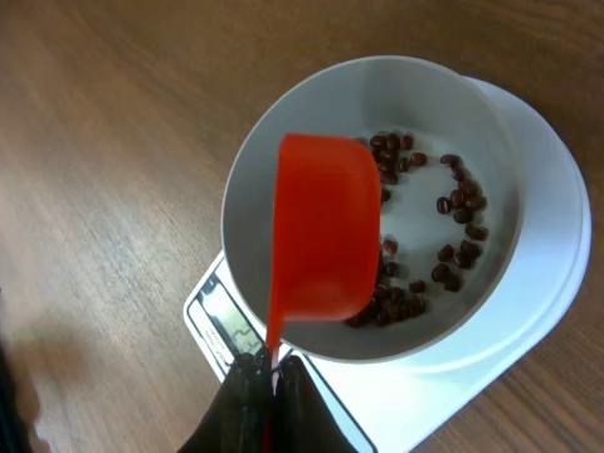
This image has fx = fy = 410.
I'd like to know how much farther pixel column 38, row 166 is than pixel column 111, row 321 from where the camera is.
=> 10.5 cm.
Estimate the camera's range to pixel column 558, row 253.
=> 16.5 cm.
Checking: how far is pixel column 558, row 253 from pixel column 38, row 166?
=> 48.4 cm.
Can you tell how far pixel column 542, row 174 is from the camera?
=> 17.1 cm.
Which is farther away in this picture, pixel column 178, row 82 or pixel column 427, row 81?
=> Pixel column 178, row 82.
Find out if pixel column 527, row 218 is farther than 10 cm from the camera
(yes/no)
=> Yes.
